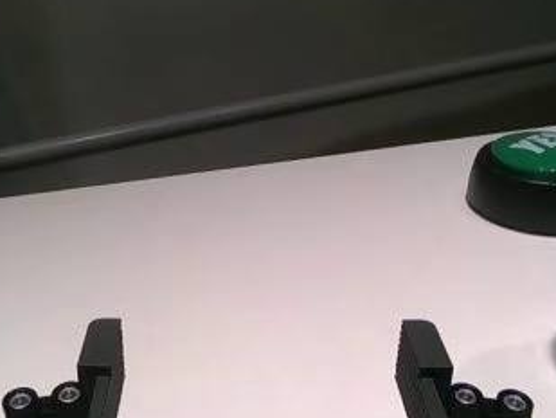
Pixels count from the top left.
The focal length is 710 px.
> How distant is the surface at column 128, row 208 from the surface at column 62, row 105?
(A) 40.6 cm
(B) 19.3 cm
A
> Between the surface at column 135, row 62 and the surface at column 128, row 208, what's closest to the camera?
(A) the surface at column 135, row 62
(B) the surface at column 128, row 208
B
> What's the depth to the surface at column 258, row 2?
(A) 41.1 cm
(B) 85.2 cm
B
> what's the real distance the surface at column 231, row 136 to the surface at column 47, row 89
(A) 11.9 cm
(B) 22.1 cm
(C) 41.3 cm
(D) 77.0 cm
B
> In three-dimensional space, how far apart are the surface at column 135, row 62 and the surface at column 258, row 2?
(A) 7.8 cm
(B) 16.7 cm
B
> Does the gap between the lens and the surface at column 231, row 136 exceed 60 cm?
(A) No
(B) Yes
B
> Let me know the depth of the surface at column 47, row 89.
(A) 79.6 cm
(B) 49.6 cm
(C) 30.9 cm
A
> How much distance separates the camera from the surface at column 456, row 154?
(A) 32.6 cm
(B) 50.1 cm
B
